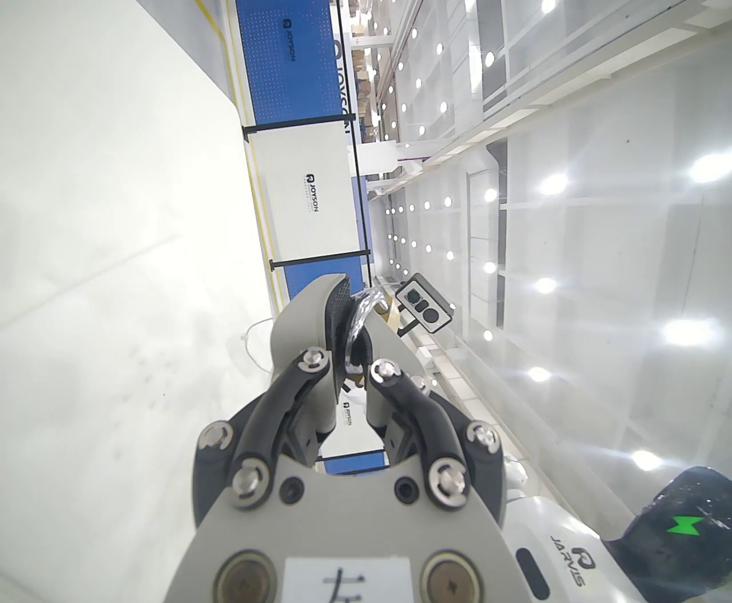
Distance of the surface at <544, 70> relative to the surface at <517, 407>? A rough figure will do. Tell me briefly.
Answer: Around 25 ft, point to point.
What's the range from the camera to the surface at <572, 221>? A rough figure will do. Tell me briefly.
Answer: 17 ft from the camera.
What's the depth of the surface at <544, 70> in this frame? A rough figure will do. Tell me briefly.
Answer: Approximately 15 ft.
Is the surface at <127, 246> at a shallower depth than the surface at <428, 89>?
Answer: Yes.
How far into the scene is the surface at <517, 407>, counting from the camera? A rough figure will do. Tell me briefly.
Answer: 23 ft.
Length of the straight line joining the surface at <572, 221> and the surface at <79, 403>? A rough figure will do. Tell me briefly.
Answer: About 23 ft, straight-line.
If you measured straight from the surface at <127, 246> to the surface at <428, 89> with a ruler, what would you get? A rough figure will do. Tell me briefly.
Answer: Just about 31 ft.
